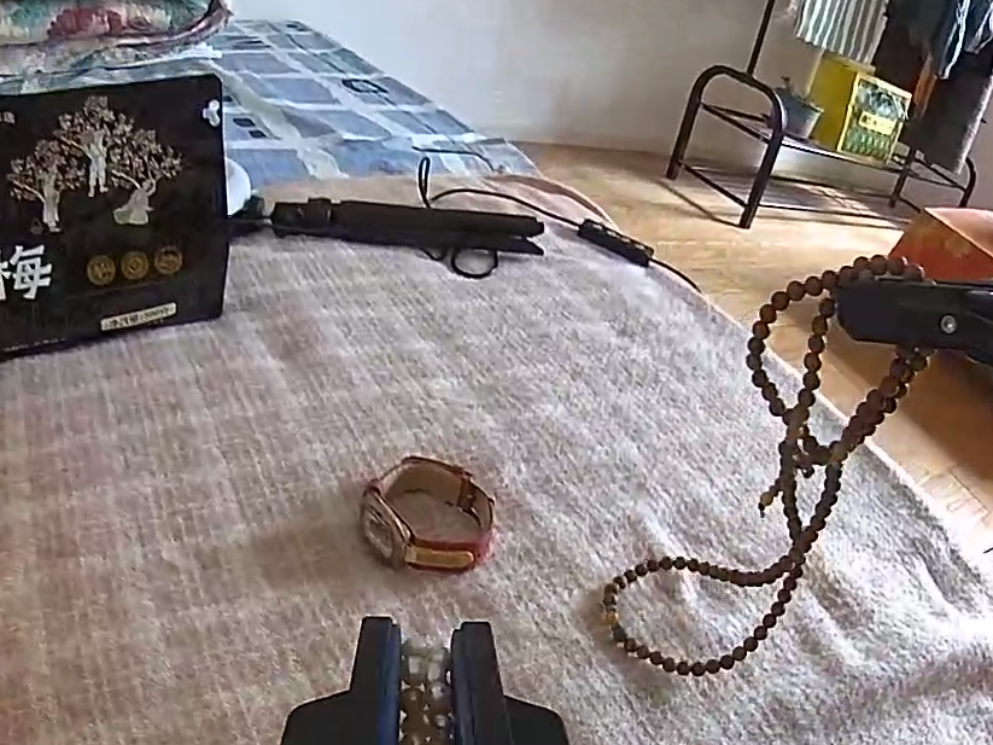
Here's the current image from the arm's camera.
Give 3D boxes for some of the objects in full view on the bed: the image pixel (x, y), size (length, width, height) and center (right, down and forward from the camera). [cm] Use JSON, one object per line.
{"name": "red wristwatch", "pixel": [386, 531], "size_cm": [5.7, 5.7, 2.1], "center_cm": [-3.0, 6.3, 32.6]}

